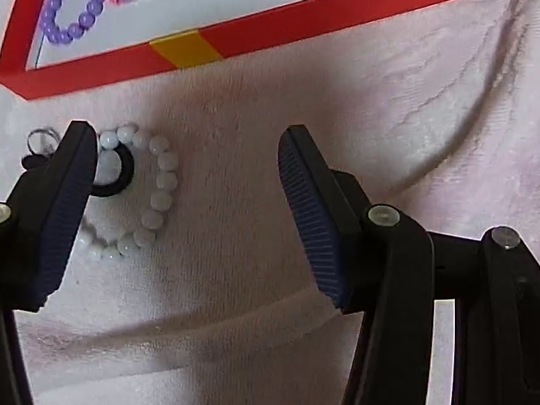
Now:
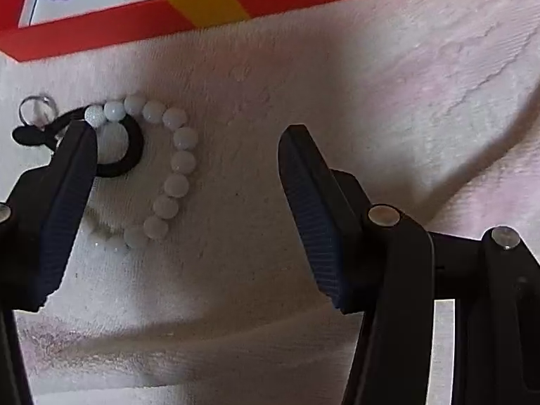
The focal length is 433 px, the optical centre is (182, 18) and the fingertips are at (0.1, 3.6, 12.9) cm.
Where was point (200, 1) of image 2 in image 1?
[180, 45]
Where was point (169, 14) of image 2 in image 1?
[154, 57]
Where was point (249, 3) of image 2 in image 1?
[222, 45]
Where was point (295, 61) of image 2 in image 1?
[261, 94]
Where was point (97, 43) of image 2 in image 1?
[94, 83]
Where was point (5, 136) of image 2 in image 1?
[15, 164]
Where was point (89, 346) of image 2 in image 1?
[88, 342]
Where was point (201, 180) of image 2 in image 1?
[181, 196]
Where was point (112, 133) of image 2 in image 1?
[107, 159]
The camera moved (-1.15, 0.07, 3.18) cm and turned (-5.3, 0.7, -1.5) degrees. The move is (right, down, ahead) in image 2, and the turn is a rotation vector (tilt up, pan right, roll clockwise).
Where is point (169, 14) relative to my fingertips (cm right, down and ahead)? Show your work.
Same point in image 1: (154, 57)
Lens distortion: small
Corrected for the turn = (154, 57) rotated by (5.3, -0.7, 1.5) degrees = (148, 16)
Disparity in x = 148 - 169 = -21 px
Pixels from centre = 148 - 182 = -34 px
Depth = (focal length × move right - pixels from centre × move ahead) / disparity = (433 × (-1.15) - (-34) × 3.18) / (-21) = (-497.95 - (-108.12)) / (-21) = -389.83 / (-21) = 18.6 cm
Right of the camera = (x - centre x) × depth / focal length = (169 - 182) × 18.6 / 433 = -0.6 cm
Down from the camera = (y - centre y) × depth / focal length = (14 - 18) × 18.6 / 433 = -0.2 cm
Offset = (right, down, depth) - fingertips = (-0.6, -0.2, 18.6) - (0.1, 3.6, 12.9) = (-0.7, -3.8, 5.7) cm
Between the fingers? no
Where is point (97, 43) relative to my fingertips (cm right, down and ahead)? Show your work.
Same point in image 1: (94, 83)
Lens distortion: small
Corrected for the turn = (94, 83) rotated by (5.3, -0.7, 1.5) degrees = (88, 40)
Disparity in x = 88 - 97 = -9 px, too small to triangulate
Depth ≈ 20.6 cm
Right of the camera = (x - centre x) × depth / focal length = (97 - 182) × 20.6 / 433 = -4.0 cm
Down from the camera = (y - centre y) × depth / focal length = (43 - 18) × 20.6 / 433 = 1.2 cm
Offset = (right, down, depth) - fingertips = (-4.0, 1.2, 20.6) - (0.1, 3.6, 12.9) = (-4.1, -2.4, 7.7) cm
Between the fingers? no
